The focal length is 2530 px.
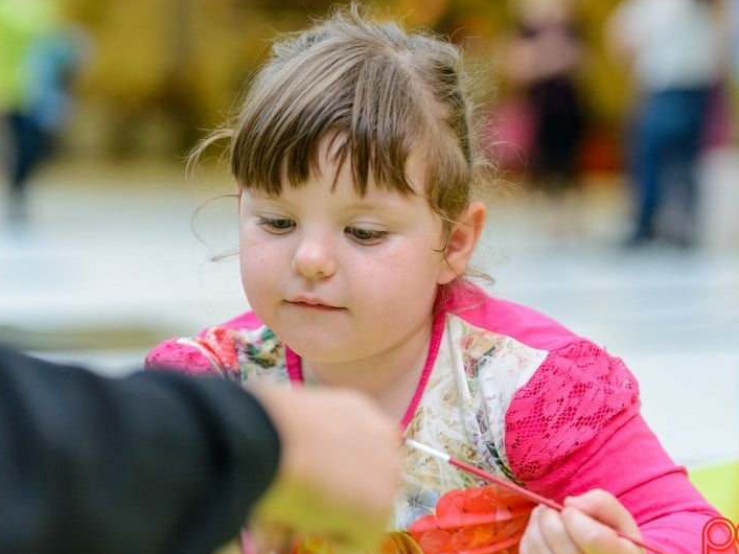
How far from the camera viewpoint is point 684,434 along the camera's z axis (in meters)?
6.70

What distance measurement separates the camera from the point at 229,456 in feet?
4.48

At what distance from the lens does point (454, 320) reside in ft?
10.3

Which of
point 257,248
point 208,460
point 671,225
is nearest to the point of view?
point 208,460

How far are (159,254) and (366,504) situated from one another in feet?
42.4

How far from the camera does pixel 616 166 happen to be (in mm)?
29836

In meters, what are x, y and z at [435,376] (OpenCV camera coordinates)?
(0.08, 0.12, 3.03)

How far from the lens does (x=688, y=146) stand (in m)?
13.8

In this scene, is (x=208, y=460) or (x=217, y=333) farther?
(x=217, y=333)

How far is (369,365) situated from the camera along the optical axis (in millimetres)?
3036

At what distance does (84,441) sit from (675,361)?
24.3ft

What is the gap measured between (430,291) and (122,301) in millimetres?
7864

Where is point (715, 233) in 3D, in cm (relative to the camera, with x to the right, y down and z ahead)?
(224, -28, 1640)

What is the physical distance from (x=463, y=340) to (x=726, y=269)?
10.2m

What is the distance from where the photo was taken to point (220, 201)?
3.54 m

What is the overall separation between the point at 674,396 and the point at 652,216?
6722 millimetres

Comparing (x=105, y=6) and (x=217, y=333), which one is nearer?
(x=217, y=333)

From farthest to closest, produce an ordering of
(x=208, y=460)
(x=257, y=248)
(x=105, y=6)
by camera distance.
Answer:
(x=105, y=6) > (x=257, y=248) > (x=208, y=460)

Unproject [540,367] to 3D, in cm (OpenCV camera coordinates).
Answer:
(20, 11, 295)

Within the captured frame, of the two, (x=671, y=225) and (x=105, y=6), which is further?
(x=105, y=6)

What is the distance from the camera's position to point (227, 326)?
130 inches

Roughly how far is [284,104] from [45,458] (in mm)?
1614

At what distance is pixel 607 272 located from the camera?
12911mm
